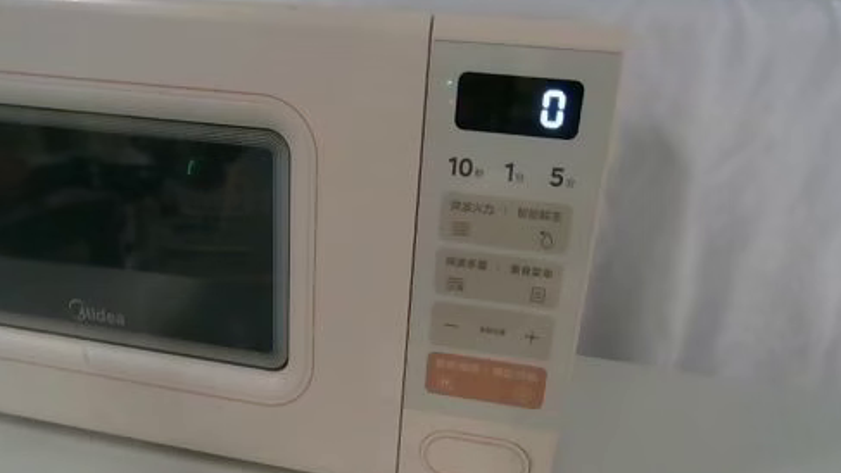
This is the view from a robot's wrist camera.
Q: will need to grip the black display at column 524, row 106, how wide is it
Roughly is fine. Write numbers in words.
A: two centimetres
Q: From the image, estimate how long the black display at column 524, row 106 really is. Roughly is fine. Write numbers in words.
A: five centimetres
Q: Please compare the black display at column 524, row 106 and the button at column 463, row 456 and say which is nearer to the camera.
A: the black display
